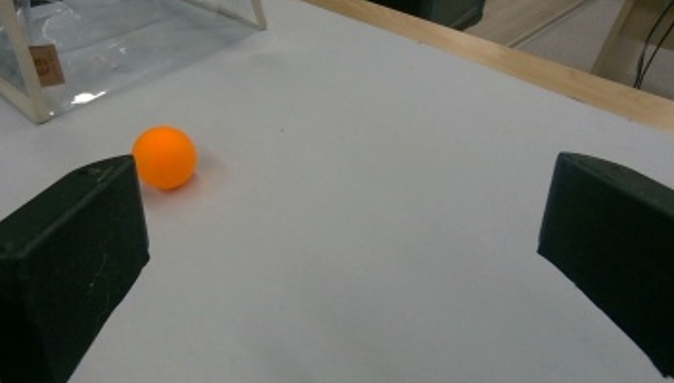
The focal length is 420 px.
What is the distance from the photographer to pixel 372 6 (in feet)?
1.811

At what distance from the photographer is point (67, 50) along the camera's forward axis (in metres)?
0.408

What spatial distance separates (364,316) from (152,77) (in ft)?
0.980

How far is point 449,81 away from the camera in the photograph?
382 millimetres

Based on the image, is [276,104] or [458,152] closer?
[458,152]

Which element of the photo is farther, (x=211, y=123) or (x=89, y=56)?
(x=89, y=56)

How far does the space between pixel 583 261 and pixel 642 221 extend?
0.047 feet

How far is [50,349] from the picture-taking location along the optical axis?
5.9 centimetres

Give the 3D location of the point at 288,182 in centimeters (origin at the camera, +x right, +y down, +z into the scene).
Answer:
(-3.3, -0.6, 27.9)

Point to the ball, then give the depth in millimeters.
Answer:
[165,156], 249 millimeters

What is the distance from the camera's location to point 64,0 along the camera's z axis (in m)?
0.477

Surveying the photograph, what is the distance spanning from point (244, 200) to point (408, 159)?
119 mm

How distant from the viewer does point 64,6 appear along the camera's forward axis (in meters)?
0.481

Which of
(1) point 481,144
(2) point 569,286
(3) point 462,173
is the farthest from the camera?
(1) point 481,144

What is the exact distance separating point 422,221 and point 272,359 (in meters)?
0.120

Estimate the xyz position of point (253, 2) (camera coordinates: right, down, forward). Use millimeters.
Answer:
(-91, -205, 441)

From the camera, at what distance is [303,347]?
0.198m

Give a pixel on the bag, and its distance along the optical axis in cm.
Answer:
[89,25], 45.3 cm

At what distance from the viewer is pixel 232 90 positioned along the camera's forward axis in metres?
0.361
